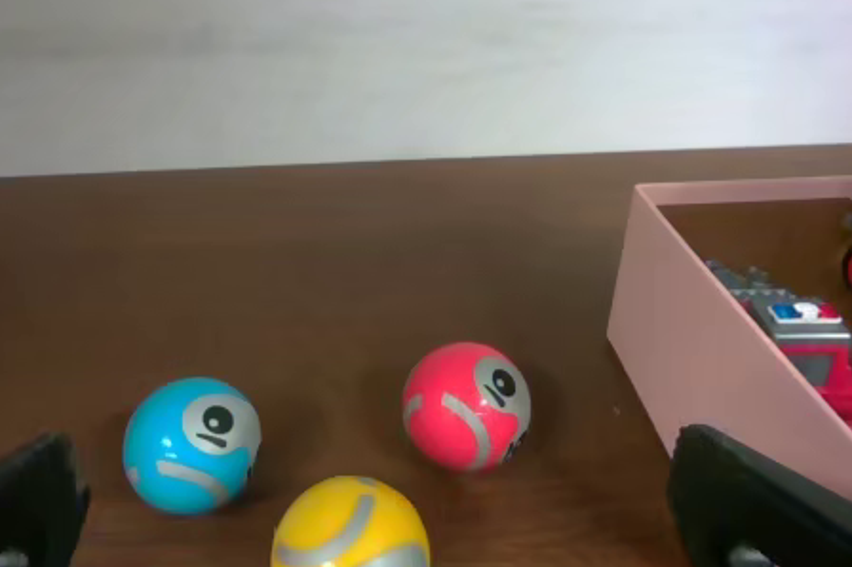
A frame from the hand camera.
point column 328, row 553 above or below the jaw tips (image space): below
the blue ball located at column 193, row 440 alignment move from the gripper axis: 77 millimetres left, 110 millimetres down
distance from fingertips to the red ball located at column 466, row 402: 180 millimetres
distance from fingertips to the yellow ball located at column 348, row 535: 132 millimetres
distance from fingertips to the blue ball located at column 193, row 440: 179 millimetres
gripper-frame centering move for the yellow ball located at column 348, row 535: 11 millimetres left, 109 millimetres down
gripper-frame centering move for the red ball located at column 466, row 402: 37 millimetres right, 108 millimetres down
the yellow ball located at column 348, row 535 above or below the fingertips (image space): below
